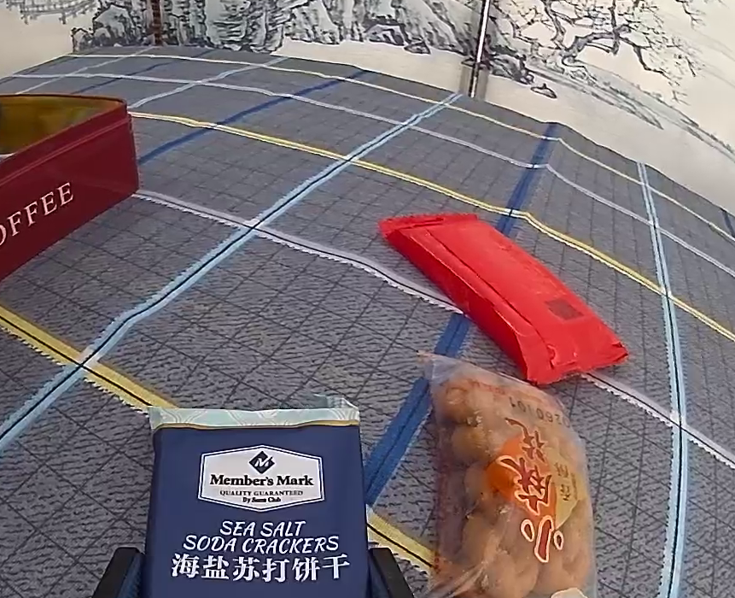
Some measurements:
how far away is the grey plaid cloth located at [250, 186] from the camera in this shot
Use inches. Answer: 11.0
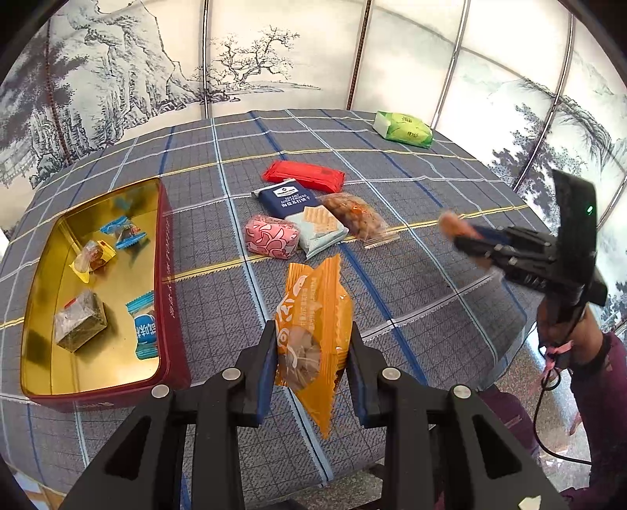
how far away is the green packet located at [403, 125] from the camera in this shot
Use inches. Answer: 18.6
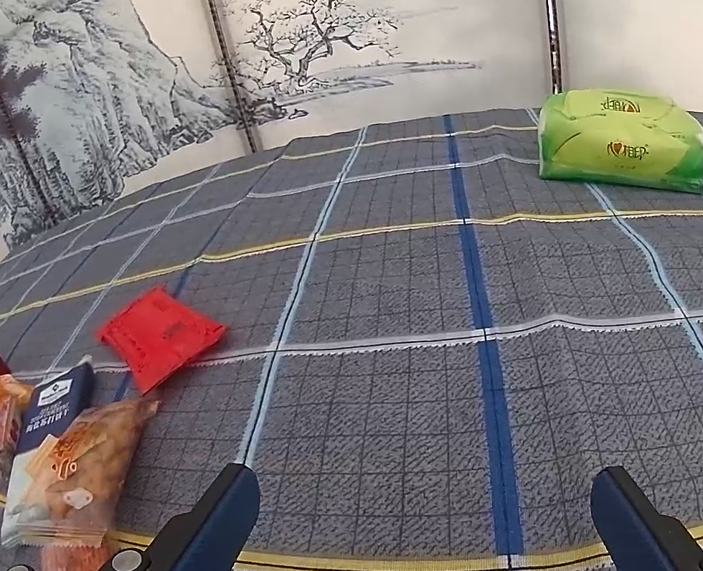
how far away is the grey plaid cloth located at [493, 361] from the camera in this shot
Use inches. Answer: 7.1
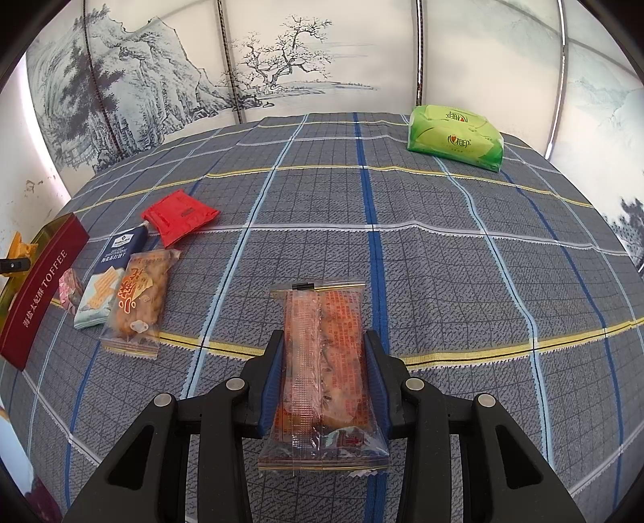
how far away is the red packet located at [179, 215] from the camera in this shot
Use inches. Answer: 8.2
